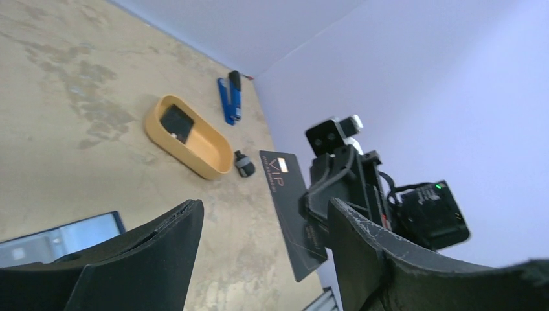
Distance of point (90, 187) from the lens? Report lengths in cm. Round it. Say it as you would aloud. Thirty-eight centimetres.
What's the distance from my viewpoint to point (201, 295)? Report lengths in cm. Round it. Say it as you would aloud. Forty-five centimetres.
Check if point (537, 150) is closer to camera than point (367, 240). No.
